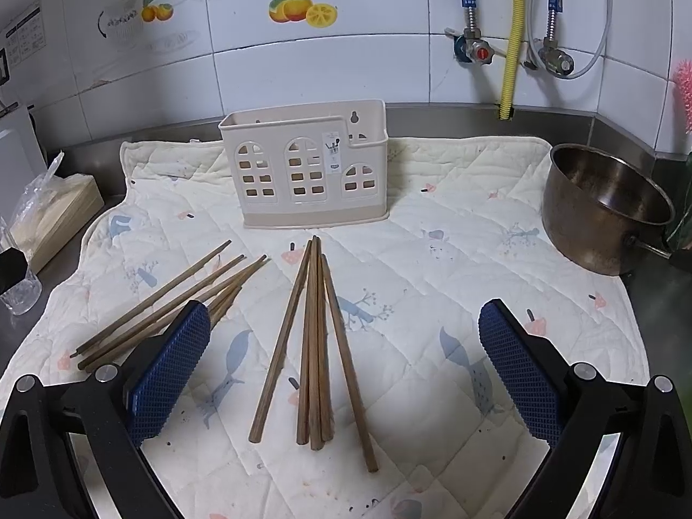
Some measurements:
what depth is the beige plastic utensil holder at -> 37.9cm
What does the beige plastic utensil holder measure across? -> 18.8cm
